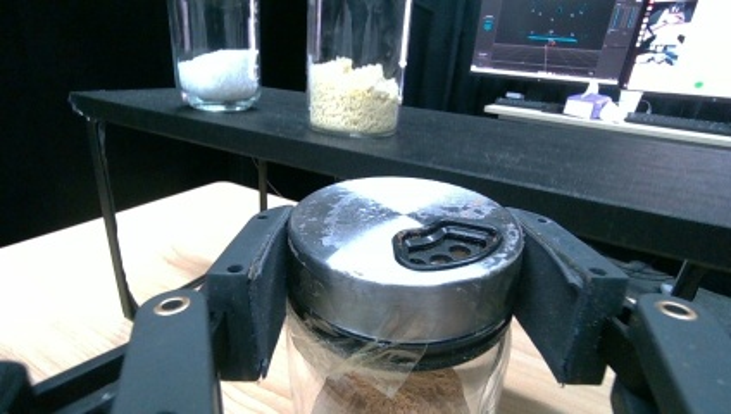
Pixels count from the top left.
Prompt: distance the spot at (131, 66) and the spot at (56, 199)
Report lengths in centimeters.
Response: 46

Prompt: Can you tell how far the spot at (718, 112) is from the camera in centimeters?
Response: 142

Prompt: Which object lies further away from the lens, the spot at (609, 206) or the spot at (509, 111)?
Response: spot at (509, 111)

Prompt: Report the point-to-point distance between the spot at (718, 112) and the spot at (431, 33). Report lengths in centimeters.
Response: 127

